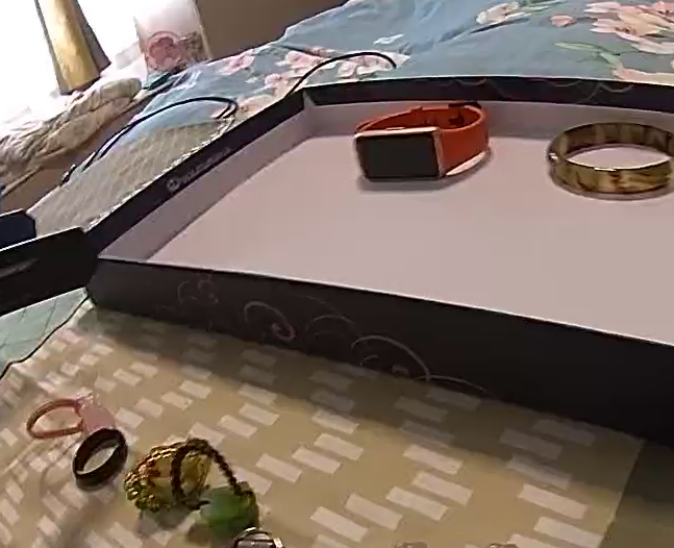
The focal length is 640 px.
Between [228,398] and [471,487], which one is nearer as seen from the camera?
[471,487]

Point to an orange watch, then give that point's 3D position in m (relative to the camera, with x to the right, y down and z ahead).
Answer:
(420, 144), at (0.035, -0.060, 0.287)

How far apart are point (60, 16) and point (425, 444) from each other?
267.9cm

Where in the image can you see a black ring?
(99,459)

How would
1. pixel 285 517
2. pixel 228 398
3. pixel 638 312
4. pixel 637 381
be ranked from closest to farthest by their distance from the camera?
pixel 637 381, pixel 285 517, pixel 638 312, pixel 228 398

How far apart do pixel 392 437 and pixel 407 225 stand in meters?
0.116

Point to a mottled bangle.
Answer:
(620, 159)

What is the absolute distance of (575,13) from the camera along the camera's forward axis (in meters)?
0.705

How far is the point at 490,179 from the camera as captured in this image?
11.00 inches

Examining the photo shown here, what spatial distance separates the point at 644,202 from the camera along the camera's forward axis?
0.232 metres

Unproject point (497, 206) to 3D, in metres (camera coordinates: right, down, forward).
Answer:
(0.064, -0.029, 0.257)

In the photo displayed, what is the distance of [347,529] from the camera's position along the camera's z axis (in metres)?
0.148

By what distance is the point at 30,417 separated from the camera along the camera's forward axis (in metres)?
0.244

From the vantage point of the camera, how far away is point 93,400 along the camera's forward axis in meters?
0.238

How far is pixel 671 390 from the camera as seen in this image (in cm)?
12.6

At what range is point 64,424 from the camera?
233 mm

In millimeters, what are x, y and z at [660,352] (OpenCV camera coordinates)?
(68, 15, 123)

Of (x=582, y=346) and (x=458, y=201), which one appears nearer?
(x=582, y=346)

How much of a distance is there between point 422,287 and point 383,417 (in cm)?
6.1

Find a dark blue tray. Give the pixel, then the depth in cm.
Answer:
[503, 264], 22.1 cm

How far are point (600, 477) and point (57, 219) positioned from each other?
0.444 m
